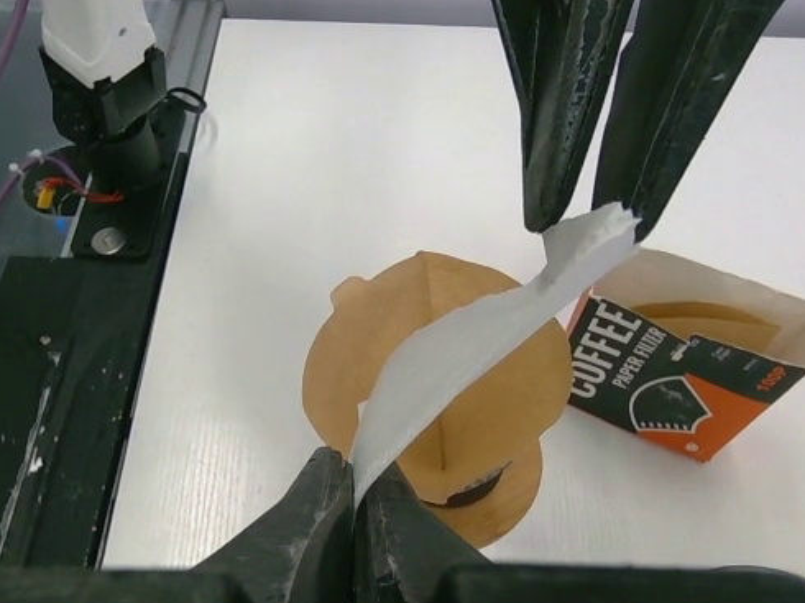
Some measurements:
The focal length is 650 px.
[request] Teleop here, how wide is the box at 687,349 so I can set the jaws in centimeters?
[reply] Roughly 13.4 centimeters.
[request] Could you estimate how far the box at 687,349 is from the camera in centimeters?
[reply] Roughly 39.5 centimeters.
